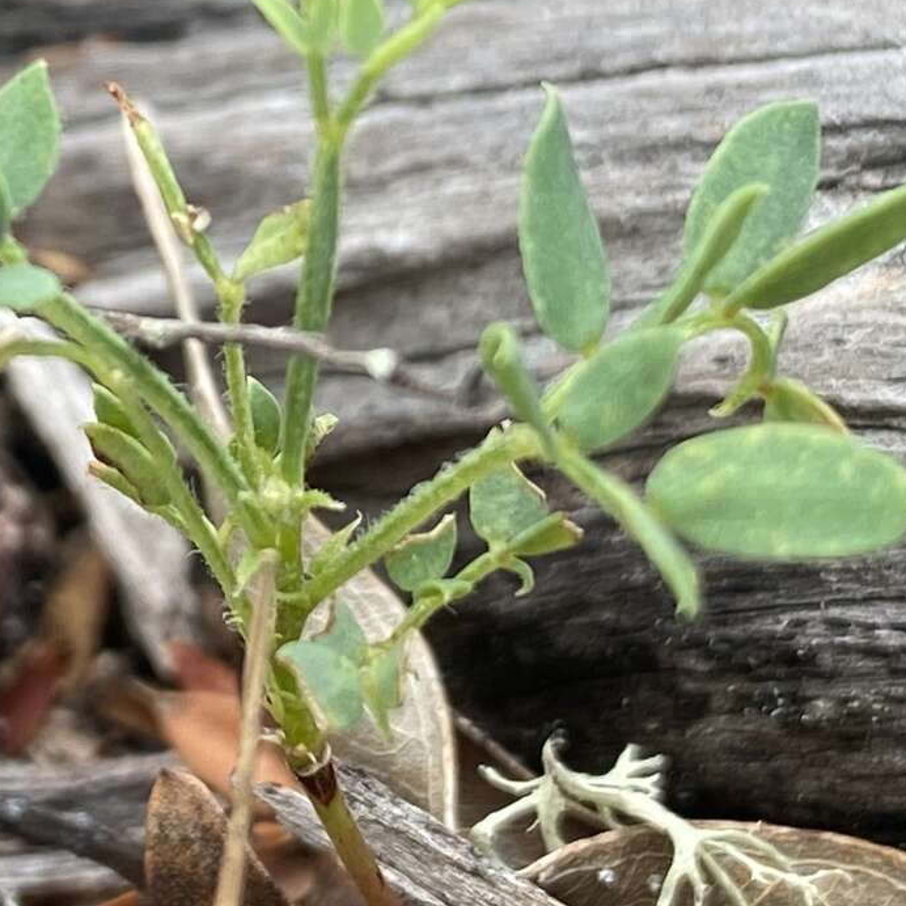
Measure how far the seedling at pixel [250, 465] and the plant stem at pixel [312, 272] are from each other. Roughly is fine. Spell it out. one centimetre
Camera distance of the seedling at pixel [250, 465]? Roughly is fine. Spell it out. seventeen centimetres
